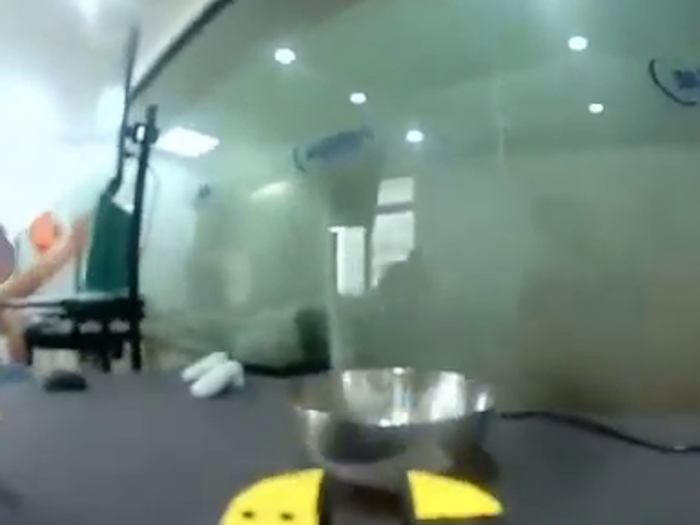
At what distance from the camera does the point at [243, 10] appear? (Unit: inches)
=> 52.2
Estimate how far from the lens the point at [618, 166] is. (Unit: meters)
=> 0.480
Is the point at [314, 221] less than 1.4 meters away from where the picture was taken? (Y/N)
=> Y
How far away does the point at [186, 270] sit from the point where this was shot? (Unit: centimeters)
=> 141.0
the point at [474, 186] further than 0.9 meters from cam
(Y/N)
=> N
